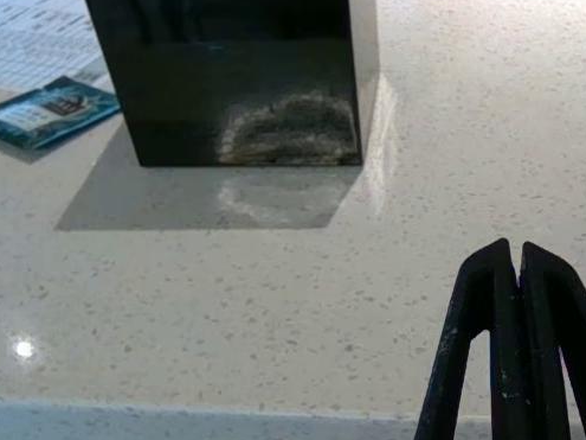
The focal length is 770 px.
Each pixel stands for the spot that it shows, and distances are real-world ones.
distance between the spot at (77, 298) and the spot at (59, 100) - 204 millimeters
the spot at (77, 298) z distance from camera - 404 millimeters
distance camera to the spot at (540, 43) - 573 millimeters
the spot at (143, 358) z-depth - 362 millimeters
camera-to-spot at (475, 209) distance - 415 millimeters
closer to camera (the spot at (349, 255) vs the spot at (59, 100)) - The spot at (349, 255)
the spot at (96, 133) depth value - 534 millimeters
